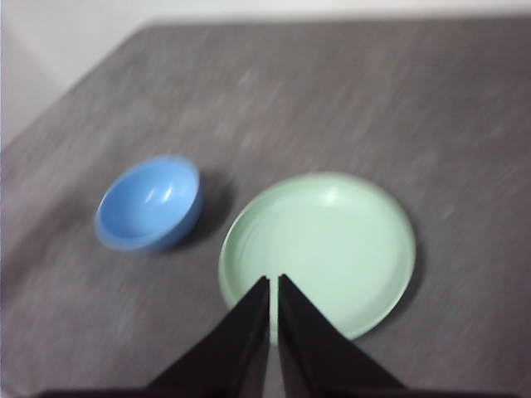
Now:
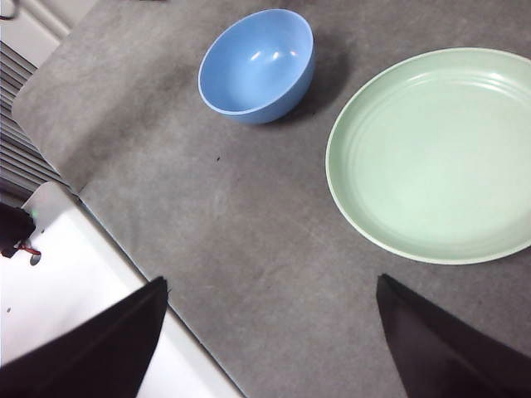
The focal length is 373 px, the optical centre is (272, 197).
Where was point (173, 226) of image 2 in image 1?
[76, 363]
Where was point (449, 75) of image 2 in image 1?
[304, 196]
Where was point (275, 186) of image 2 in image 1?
[179, 303]
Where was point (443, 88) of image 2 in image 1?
[302, 206]
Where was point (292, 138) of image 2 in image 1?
[190, 259]
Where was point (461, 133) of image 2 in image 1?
[320, 237]
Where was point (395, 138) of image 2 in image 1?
[274, 247]
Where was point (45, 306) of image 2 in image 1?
out of view
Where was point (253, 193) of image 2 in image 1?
[158, 314]
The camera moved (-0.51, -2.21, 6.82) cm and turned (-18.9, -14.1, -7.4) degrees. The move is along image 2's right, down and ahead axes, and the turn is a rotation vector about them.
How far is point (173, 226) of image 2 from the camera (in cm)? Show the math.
In image 1: (76, 363)
Lens distortion: small
Corrected for the turn = (76, 363) rotated by (18.9, 14.1, 7.4) degrees = (182, 205)
Shift in y = 205 − 226 = -21 px
Pixels from centre = 205 − 197 = 8 px
Depth = (focal length × move down − pixels from centre × move ahead) / shift = (373 × (-2.21) − 8 × 6.82) / (-21) = (-824.33 − 54.56) / (-21) = -878.89 / (-21) = 41.9 cm
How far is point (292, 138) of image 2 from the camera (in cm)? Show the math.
In image 1: (190, 259)
Lens distortion: small
Corrected for the turn = (190, 259) rotated by (18.9, 14.1, 7.4) degrees = (284, 130)
Shift in x = 284 − 292 = -8 px, too small to triangulate
Depth by eye ≈ 40.6 cm
